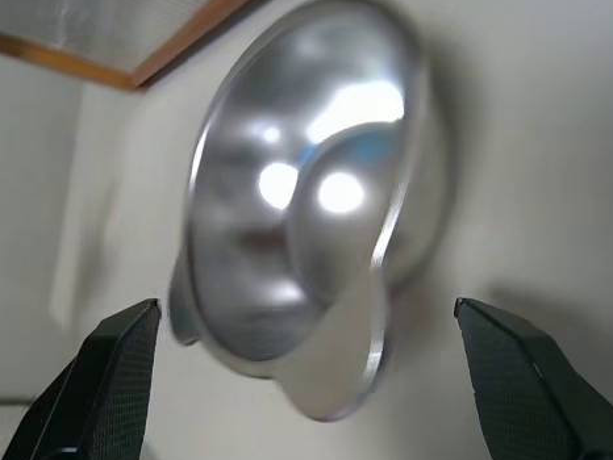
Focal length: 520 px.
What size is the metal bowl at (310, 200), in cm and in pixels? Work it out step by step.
True size ≈ 12.3 cm
Edges: (239, 373), (391, 8)
Size in the image = √((391 - 239)² + (373 - 8)²) = 395 px
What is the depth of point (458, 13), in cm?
15.8
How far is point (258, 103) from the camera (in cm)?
20.3
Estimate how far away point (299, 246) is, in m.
0.203
